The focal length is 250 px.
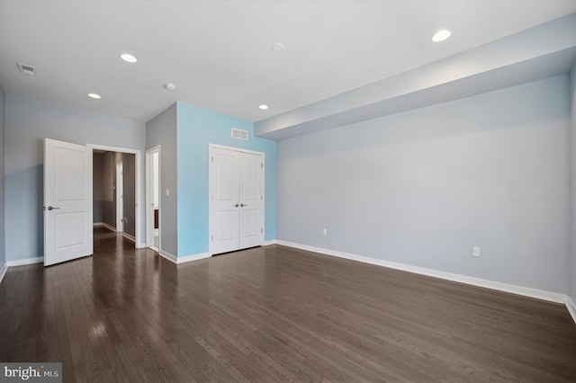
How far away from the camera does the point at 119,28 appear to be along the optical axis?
7.86ft

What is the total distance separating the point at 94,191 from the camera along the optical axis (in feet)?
30.2

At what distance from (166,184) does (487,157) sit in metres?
5.10

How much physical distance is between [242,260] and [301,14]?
379 centimetres

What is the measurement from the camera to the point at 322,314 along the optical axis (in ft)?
8.28

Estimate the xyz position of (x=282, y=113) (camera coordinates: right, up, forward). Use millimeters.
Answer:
(-115, 1536, 4953)

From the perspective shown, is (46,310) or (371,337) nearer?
(371,337)

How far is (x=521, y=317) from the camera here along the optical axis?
2455 millimetres

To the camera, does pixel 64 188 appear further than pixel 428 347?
Yes

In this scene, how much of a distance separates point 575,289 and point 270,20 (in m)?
3.93

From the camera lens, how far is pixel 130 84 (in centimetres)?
360

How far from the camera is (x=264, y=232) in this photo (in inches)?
231

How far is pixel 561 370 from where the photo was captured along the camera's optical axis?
1.72m

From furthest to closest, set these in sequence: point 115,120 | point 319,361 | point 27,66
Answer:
point 115,120
point 27,66
point 319,361

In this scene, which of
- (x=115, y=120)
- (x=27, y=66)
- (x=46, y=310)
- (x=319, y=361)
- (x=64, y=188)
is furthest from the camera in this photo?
(x=115, y=120)

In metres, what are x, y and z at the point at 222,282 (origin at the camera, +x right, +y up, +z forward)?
(-0.89, -1.24, 3.41)

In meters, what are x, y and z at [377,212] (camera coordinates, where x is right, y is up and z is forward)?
(1.53, -0.36, 4.30)

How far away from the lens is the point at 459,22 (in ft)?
7.59

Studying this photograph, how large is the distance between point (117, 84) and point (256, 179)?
9.91 feet

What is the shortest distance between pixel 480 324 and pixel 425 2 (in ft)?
9.53

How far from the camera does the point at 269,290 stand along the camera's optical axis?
123 inches

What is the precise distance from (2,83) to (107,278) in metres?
3.17

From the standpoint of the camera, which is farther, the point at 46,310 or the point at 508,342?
the point at 46,310
